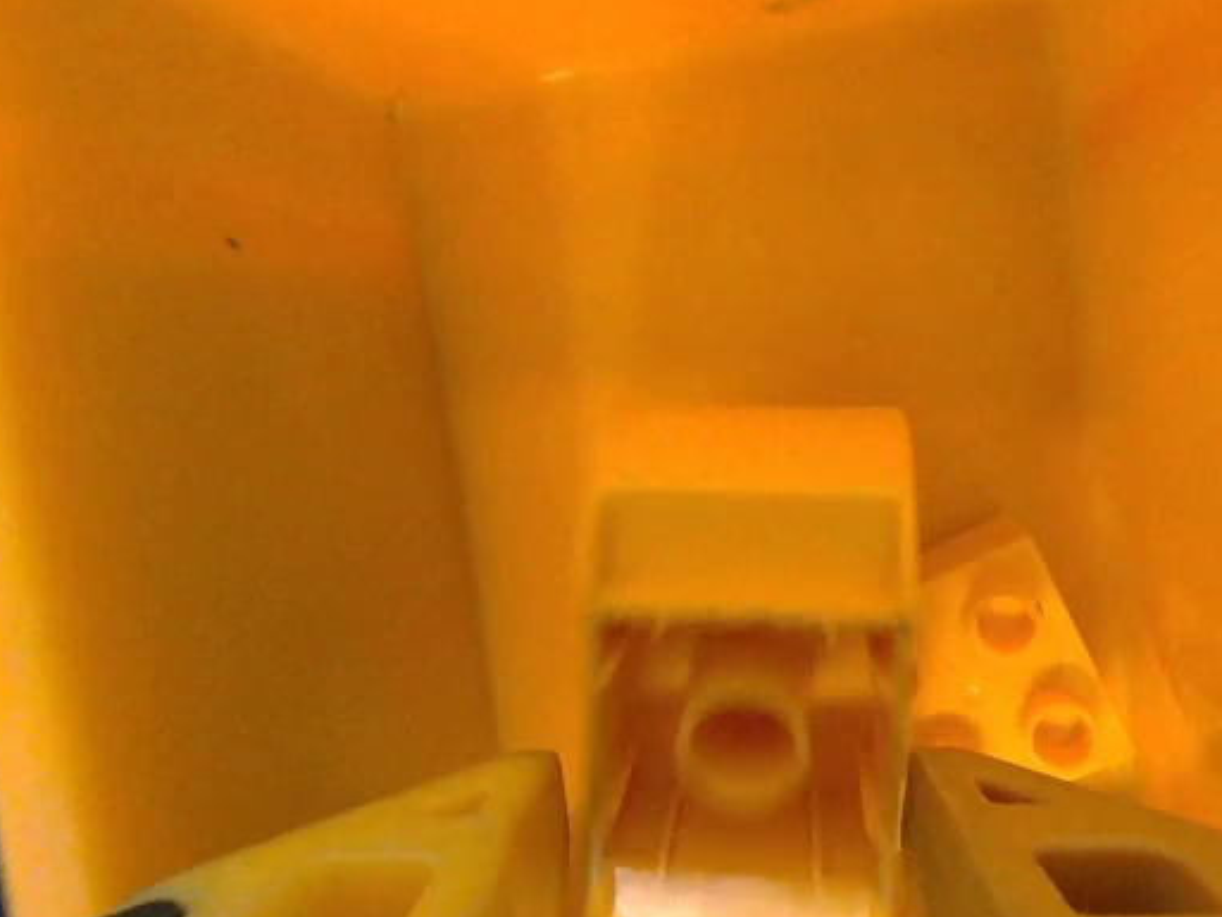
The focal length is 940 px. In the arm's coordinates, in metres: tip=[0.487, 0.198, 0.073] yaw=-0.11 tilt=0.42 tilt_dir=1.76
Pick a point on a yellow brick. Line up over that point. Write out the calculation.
Yellow brick: pixel (739, 591)
Spot straight below the gripper: (730, 803)
Gap right in the image ≈ 0.003 m
Gap up in the image ≈ 0.024 m
Image right, in the arm's axes = (cos(yaw), sin(yaw)) = (cos(-0.11), sin(-0.11)) = (0.994, -0.110)
Image up, in the arm's axes = (-sin(yaw), cos(yaw)) = (0.110, 0.994)
Move = gap right × image right + gap up × image up = 0.003 × (0.994, -0.110) + 0.024 × (0.110, 0.994) = (0.006, 0.024) m
Target = tip + move = (0.487, 0.198) + (0.006, 0.024) = (0.493, 0.222) m
Length of the move = √(0.006² + 0.024²) = 0.025 m
Lined up to begin with (within 0.02 m)? 0.025 ≥ 0.02, so no
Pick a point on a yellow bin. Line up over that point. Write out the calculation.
Yellow bin: pixel (225, 425)
Spot straight below the gripper: (730, 803)
Gap right in the image ≈ -0.055 m
Gap up in the image ≈ 0.038 m
Image right, in the arm's axes = (cos(yaw), sin(yaw)) = (cos(-0.11), sin(-0.11)) = (0.994, -0.110)
Image up, in the arm's axes = (-sin(yaw), cos(yaw)) = (0.110, 0.994)
Move = gap right × image right + gap up × image up = -0.055 × (0.994, -0.110) + 0.038 × (0.110, 0.994) = (-0.050, 0.044) m
Target = tip + move = (0.487, 0.198) + (-0.050, 0.044) = (0.437, 0.242) m
Length of the move = √((-0.050)² + 0.044²) = 0.067 m
Lined up to begin with (within 0.02 m)? 0.067 ≥ 0.02, so no
